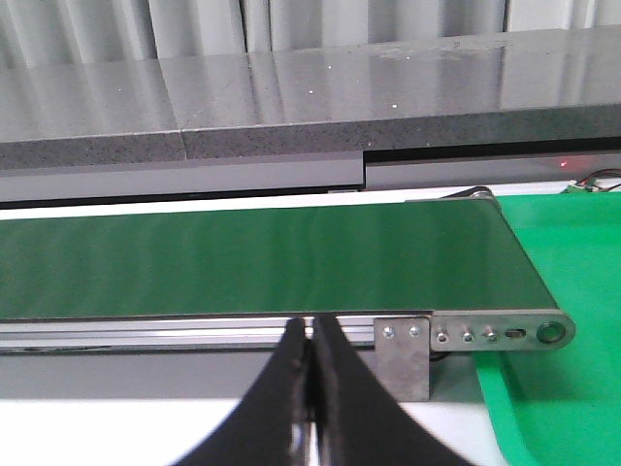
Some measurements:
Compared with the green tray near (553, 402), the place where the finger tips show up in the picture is higher.
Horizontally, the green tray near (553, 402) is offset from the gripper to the right.
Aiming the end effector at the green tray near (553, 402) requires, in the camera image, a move down.
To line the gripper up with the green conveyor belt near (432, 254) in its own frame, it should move 3.5 in to the right and 2.8 in down.
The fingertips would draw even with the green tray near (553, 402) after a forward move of 5.6 in.
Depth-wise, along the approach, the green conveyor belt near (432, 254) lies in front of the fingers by 8.4 in.
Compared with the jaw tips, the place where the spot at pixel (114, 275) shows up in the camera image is higher.
